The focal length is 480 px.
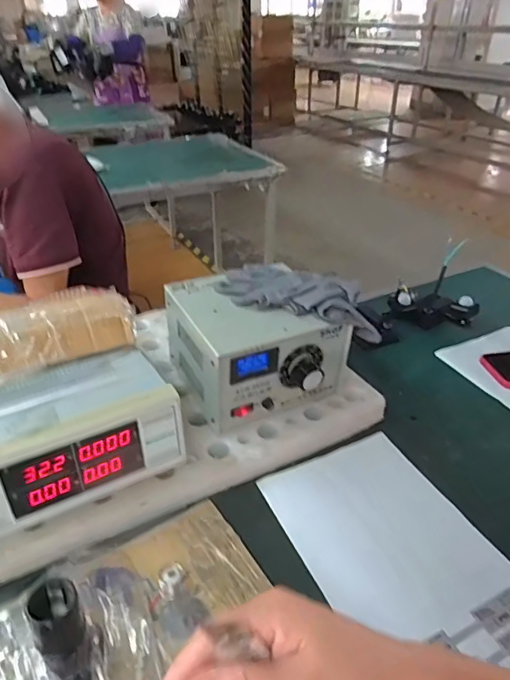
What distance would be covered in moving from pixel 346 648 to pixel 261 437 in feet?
1.17

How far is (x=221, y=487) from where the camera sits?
0.56 metres

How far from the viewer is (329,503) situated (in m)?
0.56

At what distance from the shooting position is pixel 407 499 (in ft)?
1.86

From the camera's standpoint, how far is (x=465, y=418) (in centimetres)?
68.3

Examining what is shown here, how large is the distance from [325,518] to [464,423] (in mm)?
269

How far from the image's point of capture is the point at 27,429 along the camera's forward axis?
421mm

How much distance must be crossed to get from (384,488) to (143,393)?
319 millimetres

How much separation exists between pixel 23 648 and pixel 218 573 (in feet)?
0.57

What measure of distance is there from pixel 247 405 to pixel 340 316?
0.16m

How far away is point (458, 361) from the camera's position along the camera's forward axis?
0.79 metres

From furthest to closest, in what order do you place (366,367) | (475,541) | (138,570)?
(366,367) → (475,541) → (138,570)

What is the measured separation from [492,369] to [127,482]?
587 mm

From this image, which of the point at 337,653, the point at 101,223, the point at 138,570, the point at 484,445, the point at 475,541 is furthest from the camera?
the point at 101,223

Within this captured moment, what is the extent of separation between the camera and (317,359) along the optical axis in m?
0.61

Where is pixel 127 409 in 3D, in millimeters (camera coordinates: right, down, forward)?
(-122, 66, 453)

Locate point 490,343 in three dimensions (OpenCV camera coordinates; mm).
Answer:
(421, 6, 851)

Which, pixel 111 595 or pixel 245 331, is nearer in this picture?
pixel 111 595

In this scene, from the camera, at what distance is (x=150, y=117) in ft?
8.29

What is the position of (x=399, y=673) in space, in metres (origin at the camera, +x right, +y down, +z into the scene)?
(0.077, 0.178, 0.253)

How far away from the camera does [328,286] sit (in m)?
0.59

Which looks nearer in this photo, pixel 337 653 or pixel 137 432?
pixel 337 653

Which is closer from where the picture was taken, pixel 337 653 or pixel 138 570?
pixel 337 653
